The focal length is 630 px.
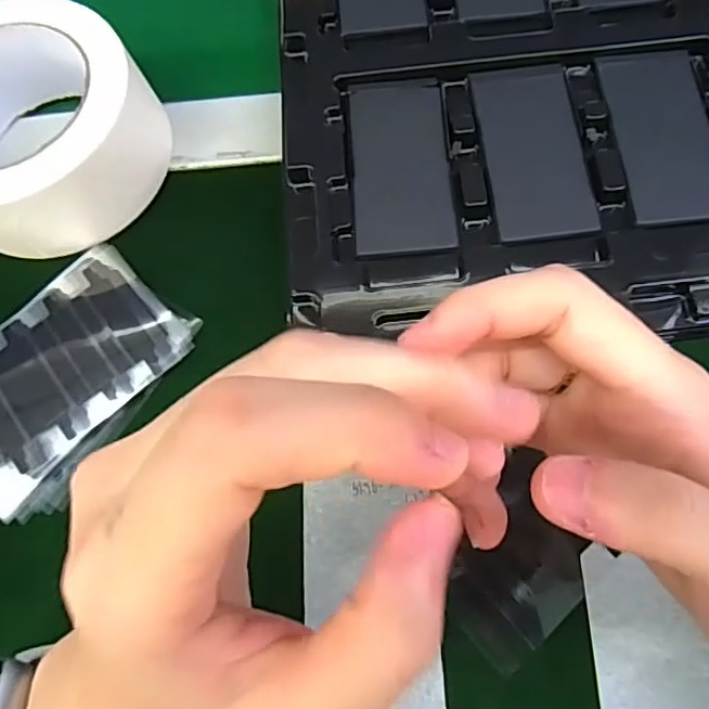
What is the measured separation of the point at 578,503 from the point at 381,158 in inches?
7.69

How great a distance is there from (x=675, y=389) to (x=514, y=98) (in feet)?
0.634

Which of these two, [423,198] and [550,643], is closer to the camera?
[550,643]

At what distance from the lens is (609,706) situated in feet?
0.775

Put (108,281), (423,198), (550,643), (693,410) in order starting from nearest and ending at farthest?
(693,410) → (550,643) → (423,198) → (108,281)

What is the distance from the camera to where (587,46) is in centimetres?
27.7

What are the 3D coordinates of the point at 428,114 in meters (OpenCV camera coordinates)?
(0.036, -0.114, 0.280)

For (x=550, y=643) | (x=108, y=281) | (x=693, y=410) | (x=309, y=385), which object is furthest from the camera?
(x=108, y=281)

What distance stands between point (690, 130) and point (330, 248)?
0.171 meters

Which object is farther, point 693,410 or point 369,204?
point 369,204

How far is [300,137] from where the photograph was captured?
0.937 feet

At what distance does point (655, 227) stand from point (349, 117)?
0.479 feet

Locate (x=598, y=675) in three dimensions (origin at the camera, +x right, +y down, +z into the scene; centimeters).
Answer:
(9.2, 11.7, 23.9)

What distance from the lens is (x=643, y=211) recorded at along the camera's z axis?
25.2 cm

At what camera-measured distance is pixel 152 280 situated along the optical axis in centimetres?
31.1

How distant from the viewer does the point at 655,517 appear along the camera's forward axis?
4.74 inches

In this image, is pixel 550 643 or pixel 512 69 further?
pixel 512 69

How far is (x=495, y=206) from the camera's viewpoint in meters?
0.263

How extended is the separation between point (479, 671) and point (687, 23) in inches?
11.82

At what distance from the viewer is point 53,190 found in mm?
279

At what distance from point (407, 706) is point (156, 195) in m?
0.256

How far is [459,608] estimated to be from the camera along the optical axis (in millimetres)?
251

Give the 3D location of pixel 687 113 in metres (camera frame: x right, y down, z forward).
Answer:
(0.153, -0.112, 0.263)
